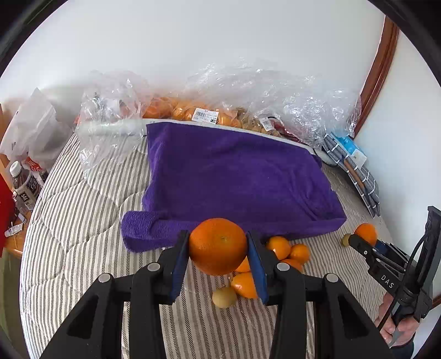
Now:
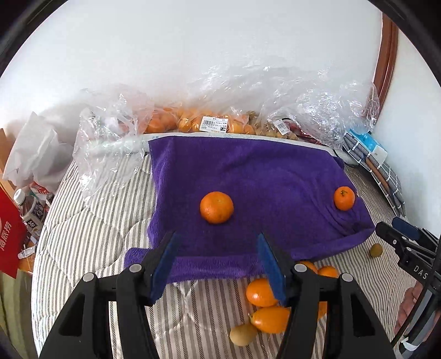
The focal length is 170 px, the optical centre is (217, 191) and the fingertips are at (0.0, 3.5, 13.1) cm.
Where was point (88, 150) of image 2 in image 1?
[90, 127]
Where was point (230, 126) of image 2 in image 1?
[219, 118]
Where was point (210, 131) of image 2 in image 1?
[201, 121]
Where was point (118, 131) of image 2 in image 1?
[120, 113]
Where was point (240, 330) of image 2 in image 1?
[221, 292]
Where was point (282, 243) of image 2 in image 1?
[259, 220]
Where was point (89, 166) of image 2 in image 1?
[91, 141]
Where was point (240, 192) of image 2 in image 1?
[224, 175]
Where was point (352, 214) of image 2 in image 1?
[325, 204]
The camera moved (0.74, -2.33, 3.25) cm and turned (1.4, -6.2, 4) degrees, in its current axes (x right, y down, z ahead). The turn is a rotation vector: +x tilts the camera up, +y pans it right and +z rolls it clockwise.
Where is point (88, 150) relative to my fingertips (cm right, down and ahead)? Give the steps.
In image 1: (90, 127)
Lens distortion: too large to triangulate
Depth ≈ 20.3 cm
Right of the camera ≈ -20.4 cm
Down from the camera ≈ -6.3 cm
From the fingertips = (right, down, depth) - fingertips = (-20.4, -6.3, 20.3) - (0.0, 3.5, 13.1) = (-20.4, -9.8, 7.2) cm
If I closed now, would that point be between the fingertips? no
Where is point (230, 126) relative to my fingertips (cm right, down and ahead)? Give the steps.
In image 1: (219, 118)
Lens distortion: small
Without the rotation = (219, 118) rotated by (-1.4, 6.2, -4) degrees = (232, 122)
Shift in y = 122 - 126 = -4 px, too small to triangulate
Depth ≈ 33.2 cm
Right of the camera ≈ 2.6 cm
Down from the camera ≈ -13.5 cm
From the fingertips = (right, down, depth) - fingertips = (2.6, -13.5, 33.2) - (0.0, 3.5, 13.1) = (2.6, -17.0, 20.1) cm
If I closed now, would that point be between the fingertips? no
